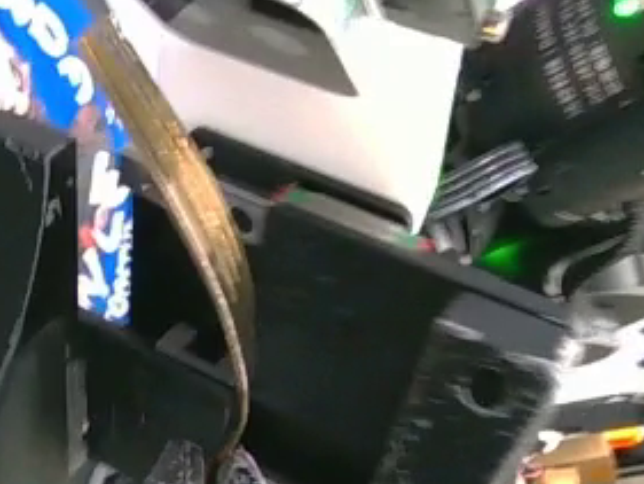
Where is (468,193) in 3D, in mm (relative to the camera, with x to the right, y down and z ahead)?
(35, -11, 225)

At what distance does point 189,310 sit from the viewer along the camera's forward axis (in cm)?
19.1

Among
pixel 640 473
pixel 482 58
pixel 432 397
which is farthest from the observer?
pixel 640 473

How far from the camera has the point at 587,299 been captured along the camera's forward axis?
0.932ft

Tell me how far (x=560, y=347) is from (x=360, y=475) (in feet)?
0.147

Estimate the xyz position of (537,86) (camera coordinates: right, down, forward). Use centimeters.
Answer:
(4.8, -3.5, 21.3)

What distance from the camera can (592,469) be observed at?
490.8cm

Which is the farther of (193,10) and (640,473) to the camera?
(640,473)

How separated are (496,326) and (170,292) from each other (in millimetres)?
77

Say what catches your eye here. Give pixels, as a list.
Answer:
- gold strip (191,203)

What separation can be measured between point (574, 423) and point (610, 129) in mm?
378

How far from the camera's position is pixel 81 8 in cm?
58.6

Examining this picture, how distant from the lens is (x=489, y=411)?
0.142m

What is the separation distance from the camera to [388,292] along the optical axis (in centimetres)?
15.7

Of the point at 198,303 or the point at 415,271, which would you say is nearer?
the point at 415,271

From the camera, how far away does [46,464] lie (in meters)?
0.178

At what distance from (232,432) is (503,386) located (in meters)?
0.053

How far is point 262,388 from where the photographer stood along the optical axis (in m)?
0.172
